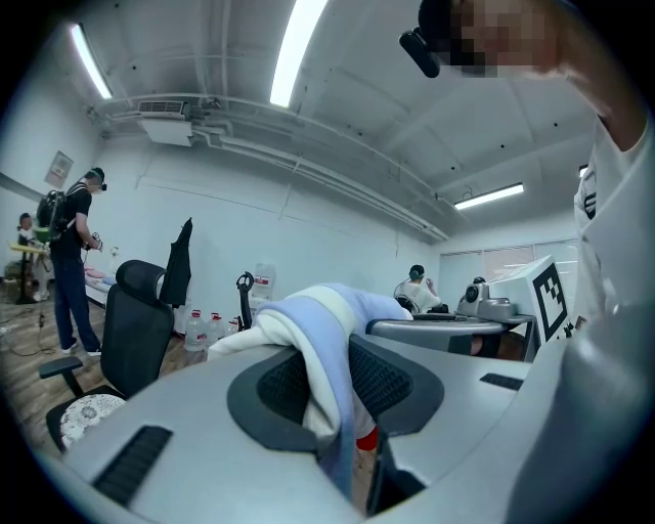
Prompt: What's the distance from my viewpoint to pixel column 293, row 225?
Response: From the viewpoint of this photo, pixel column 293, row 225 is 89.2 inches away.

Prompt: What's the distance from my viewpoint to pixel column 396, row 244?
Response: From the viewpoint of this photo, pixel column 396, row 244 is 120.0 inches away.

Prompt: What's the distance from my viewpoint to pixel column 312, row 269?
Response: From the viewpoint of this photo, pixel column 312, row 269 is 91.6 inches away.

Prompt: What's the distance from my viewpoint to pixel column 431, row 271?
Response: From the viewpoint of this photo, pixel column 431, row 271 is 132.9 inches away.

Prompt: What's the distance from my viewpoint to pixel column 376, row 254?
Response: From the viewpoint of this photo, pixel column 376, row 254 is 110.5 inches away.

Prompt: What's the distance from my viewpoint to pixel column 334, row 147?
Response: From the viewpoint of this photo, pixel column 334, row 147 is 78.8 inches away.

